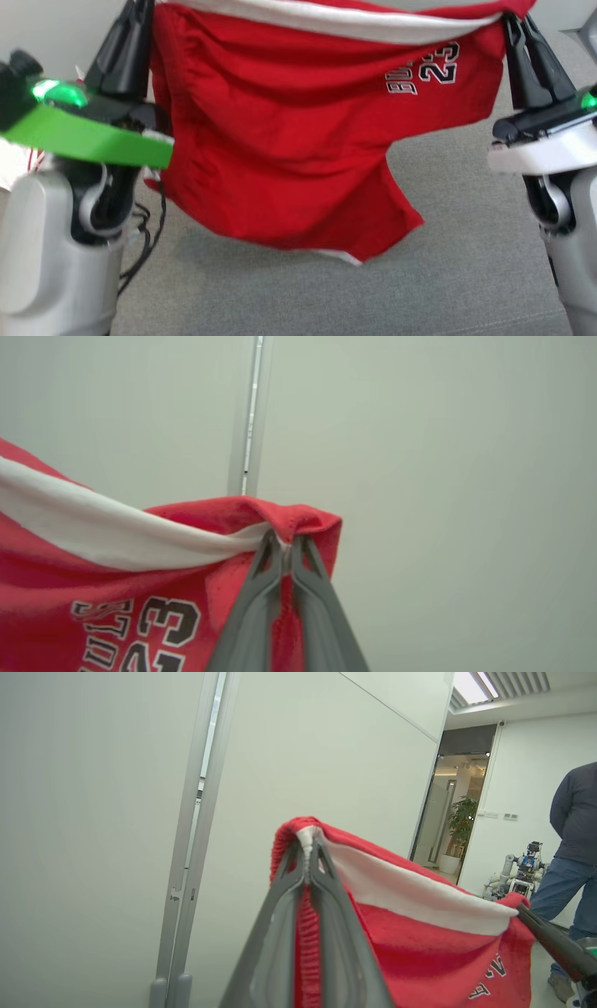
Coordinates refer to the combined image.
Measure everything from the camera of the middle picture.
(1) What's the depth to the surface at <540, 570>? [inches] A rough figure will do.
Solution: 25in.
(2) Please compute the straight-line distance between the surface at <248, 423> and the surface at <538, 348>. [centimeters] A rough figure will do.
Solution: 68cm.
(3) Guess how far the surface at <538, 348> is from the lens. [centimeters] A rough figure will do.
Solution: 65cm.
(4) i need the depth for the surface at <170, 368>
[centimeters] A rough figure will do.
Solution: 74cm.
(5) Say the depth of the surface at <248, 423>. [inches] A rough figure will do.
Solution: 28in.
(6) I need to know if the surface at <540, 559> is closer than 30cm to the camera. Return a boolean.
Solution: False
